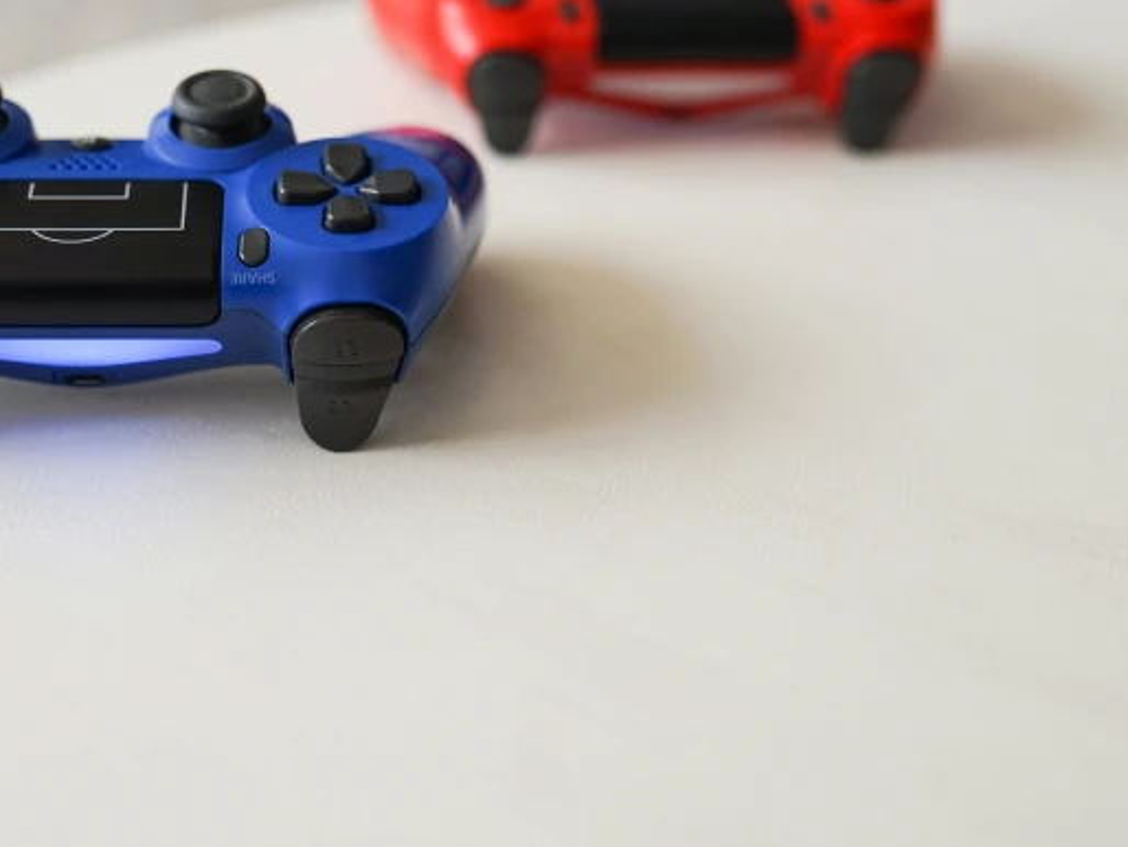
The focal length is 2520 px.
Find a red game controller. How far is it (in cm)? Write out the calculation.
Pixel: (663, 23)
Endpoints: (374, 14), (931, 31)
Apparent size = √((931 − 374)² + (31 − 14)²) = 557 px
True size ≈ 15.0 cm
Depth = focal length × true size ÷ apparent size = 2520 × 15.0 ÷ 557 = 67.9 cm
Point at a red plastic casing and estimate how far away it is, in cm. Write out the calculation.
Pixel: (576, 42)
Endpoints: (374, 12), (931, 20)
Apparent size = √((931 − 374)² + (20 − 12)²) = 557 px
True size ≈ 15.0 cm
Depth = focal length × true size ÷ apparent size = 2520 × 15.0 ÷ 557 = 67.9 cm
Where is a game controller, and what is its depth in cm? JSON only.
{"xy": [88, 255], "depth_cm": 52.9}
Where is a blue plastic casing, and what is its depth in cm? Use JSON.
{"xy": [102, 352], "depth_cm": 54.0}
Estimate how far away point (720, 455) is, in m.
0.546
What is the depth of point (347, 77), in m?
0.704
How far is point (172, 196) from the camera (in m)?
0.545
